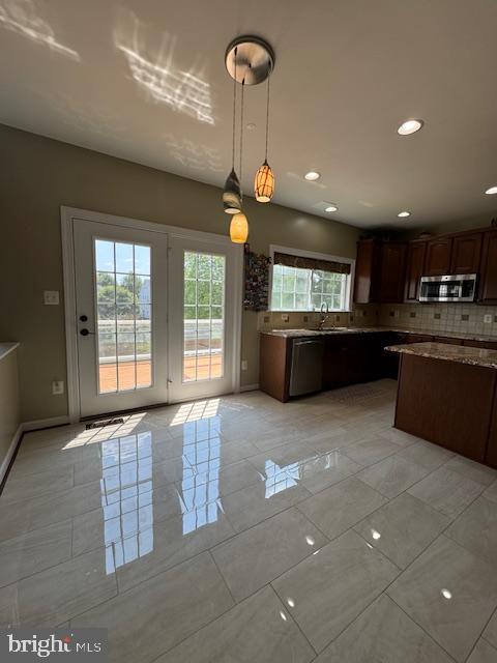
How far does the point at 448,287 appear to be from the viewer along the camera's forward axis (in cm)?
415

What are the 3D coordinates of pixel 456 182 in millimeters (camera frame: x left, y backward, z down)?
(-2270, -2969, -1624)

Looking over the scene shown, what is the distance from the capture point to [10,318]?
236cm

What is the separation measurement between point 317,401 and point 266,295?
5.12 ft

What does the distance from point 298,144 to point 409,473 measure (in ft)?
9.20

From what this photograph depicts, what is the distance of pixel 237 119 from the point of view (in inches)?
79.9

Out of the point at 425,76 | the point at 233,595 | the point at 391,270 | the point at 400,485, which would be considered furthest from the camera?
the point at 391,270

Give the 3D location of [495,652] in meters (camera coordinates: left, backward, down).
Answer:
(-0.92, -1.02, 1.20)

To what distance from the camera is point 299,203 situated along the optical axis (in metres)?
3.77

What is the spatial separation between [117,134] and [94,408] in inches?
100

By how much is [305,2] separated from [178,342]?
2754 millimetres

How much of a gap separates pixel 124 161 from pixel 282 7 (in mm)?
2028

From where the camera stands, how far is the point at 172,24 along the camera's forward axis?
1.35 meters

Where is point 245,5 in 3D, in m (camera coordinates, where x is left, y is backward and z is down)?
(0.01, -1.25, -1.50)

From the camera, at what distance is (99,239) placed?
2.66 metres

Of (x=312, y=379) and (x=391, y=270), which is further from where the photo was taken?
(x=391, y=270)

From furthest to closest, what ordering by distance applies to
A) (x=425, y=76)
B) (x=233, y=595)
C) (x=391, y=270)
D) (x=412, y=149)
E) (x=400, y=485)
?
1. (x=391, y=270)
2. (x=412, y=149)
3. (x=400, y=485)
4. (x=425, y=76)
5. (x=233, y=595)

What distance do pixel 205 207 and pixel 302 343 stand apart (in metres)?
2.03

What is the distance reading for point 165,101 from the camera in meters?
1.87

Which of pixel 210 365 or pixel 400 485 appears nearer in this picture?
pixel 400 485

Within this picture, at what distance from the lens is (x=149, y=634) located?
1036mm

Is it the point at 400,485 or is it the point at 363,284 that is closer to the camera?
the point at 400,485

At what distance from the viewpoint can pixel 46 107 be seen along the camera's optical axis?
1.98 metres
